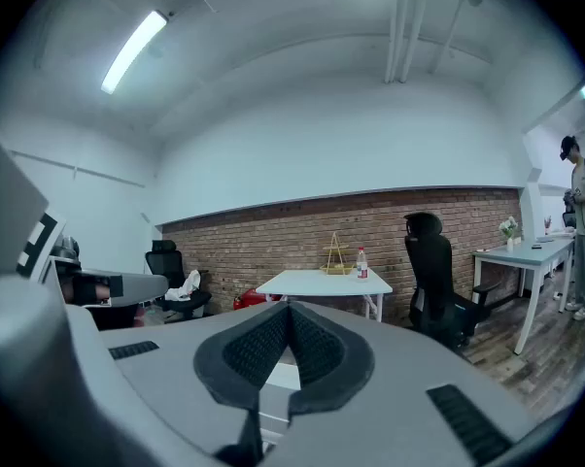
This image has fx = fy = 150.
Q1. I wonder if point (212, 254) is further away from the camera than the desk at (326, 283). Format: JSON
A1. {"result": true}

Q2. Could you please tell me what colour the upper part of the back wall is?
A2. White

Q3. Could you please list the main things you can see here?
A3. Gripper jaws, tables, office chairs, a bottle, a yellow rack-like object, flowers, a ceiling light and a person

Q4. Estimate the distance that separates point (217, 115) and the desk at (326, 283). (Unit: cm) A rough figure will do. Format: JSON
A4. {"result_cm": 257}

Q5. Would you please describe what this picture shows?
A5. A wide-angle view from a gripper shows a room with a partly brick wall, pale tables, black office chairs and a person standing at the right edge.

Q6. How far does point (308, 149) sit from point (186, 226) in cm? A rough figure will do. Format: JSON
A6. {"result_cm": 198}

